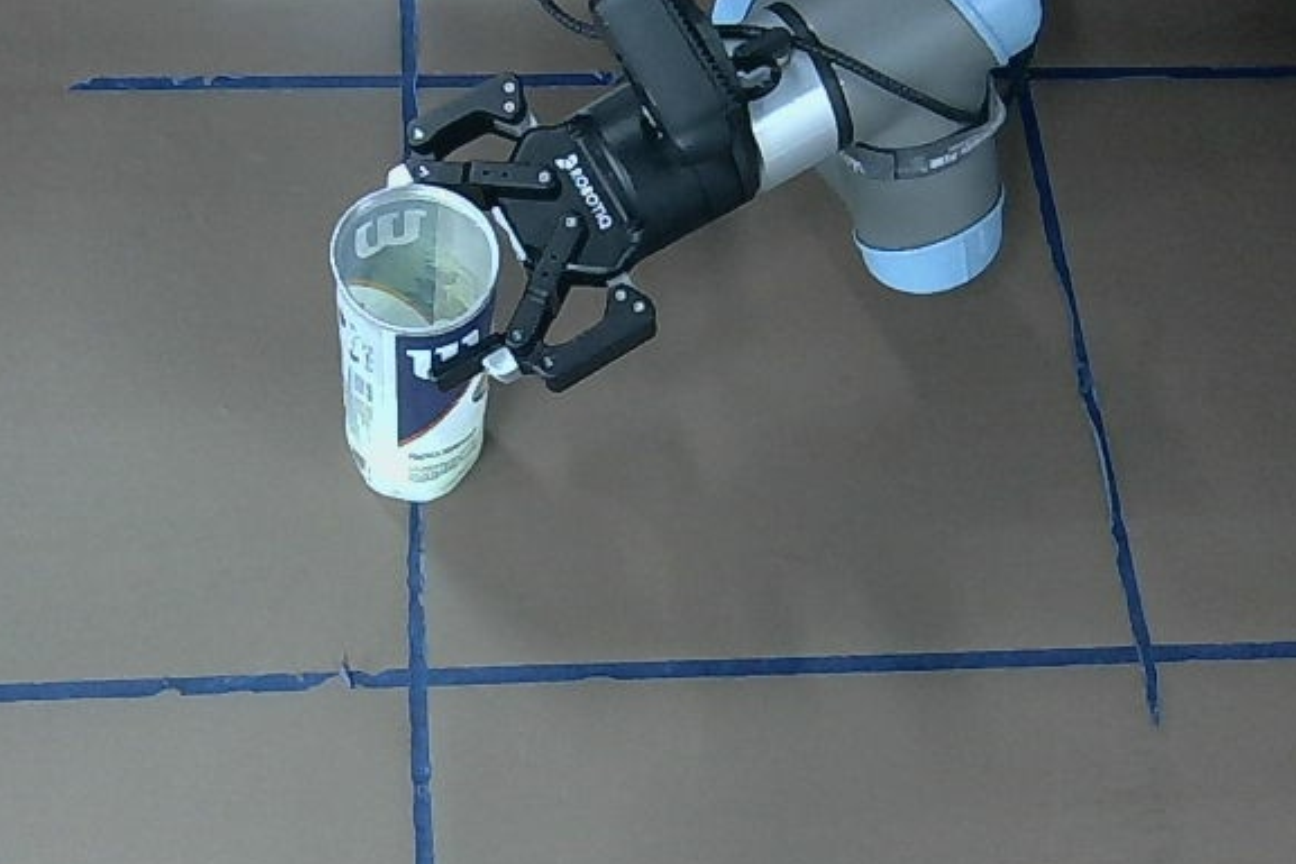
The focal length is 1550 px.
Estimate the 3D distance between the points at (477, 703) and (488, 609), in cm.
5.3
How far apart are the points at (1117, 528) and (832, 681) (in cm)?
19.7
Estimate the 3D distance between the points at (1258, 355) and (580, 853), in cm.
51.4
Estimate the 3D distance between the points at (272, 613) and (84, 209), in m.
0.291
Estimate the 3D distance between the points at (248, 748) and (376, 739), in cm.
6.8
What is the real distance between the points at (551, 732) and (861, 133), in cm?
34.3
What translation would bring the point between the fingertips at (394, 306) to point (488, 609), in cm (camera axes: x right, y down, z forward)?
4.1, 15.1, 12.7
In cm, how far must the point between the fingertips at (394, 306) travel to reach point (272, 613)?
21.1
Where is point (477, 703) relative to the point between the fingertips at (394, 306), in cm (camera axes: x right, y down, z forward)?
3.6, 20.0, 10.6
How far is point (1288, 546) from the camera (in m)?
0.886
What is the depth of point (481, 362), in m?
0.706
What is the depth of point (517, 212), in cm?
71.6
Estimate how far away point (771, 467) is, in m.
0.895
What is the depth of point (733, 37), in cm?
70.1
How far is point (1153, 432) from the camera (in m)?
0.917
